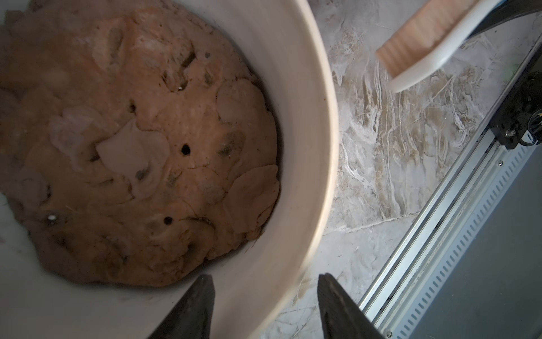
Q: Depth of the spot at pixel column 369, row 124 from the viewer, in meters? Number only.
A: 0.289
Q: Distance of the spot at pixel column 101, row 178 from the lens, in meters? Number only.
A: 0.119
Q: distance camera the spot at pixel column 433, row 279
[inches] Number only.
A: 13.4
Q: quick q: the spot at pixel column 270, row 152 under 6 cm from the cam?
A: no
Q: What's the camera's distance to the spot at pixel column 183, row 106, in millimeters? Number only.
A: 126
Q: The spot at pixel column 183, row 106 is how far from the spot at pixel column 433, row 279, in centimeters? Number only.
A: 46.8
